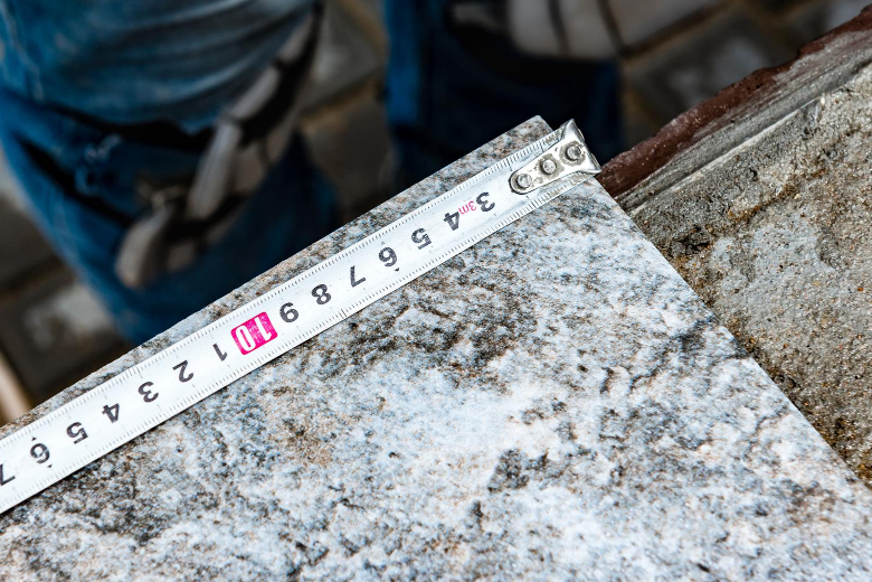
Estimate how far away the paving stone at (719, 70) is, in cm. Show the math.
Edge pixels: (644, 103), (789, 29)
Physical size ≈ 36.4 cm
Apparent size = √((789 − 644)² + (103 − 29)²) = 163 px
Focal length ≈ 930 px
Depth = focal length × physical size / apparent size = 930 × 36.4 / 163 = 207.7 cm
